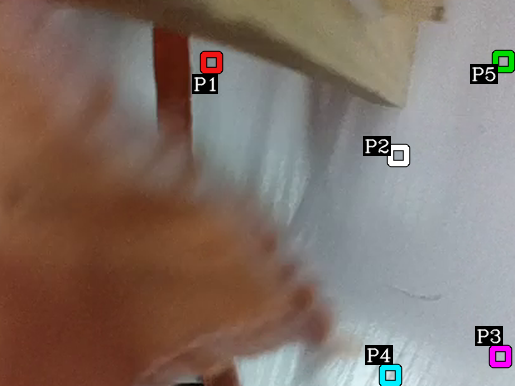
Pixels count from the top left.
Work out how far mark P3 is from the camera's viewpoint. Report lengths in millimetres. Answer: 101 millimeters
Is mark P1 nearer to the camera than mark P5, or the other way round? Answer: mark P5
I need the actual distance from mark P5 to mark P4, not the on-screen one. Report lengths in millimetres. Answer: 92 millimeters
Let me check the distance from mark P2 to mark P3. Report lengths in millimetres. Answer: 62 millimeters
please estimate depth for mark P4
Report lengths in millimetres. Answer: 116 millimeters
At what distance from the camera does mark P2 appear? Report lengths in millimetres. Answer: 109 millimeters
